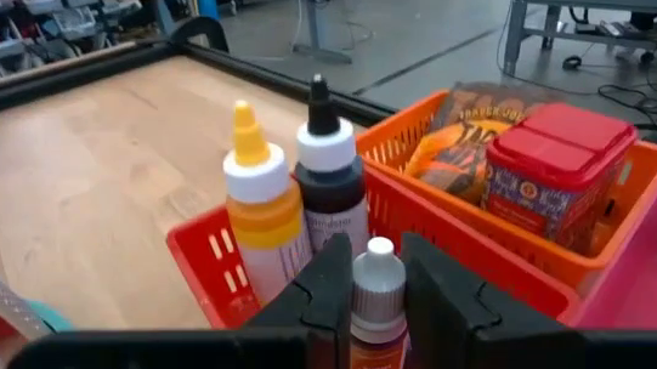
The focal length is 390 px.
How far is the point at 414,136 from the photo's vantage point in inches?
11.29

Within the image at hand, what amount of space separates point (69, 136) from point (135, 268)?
26.8 centimetres

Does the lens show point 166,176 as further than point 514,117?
Yes

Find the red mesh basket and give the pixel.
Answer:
[214, 264]

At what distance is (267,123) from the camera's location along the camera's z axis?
413 millimetres

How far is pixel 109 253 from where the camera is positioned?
27.6 cm

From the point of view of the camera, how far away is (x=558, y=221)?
0.170 metres

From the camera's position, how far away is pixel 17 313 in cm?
18.2

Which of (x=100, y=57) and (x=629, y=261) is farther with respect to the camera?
(x=100, y=57)

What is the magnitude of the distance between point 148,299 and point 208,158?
0.526ft

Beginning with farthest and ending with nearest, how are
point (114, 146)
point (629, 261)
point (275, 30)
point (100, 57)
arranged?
1. point (275, 30)
2. point (100, 57)
3. point (114, 146)
4. point (629, 261)

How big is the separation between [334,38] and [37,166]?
10.858 feet

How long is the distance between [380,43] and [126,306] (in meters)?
3.360

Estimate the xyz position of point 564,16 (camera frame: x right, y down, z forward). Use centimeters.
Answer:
(155.5, -111.0, 253.1)

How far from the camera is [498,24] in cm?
333.9

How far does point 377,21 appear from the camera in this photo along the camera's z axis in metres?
3.826

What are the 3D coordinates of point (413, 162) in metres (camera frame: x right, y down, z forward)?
(0.057, -0.015, 0.264)

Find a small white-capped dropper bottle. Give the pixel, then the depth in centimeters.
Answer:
[377, 313], 9.5 centimeters

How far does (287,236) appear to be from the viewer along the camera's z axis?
0.176 meters
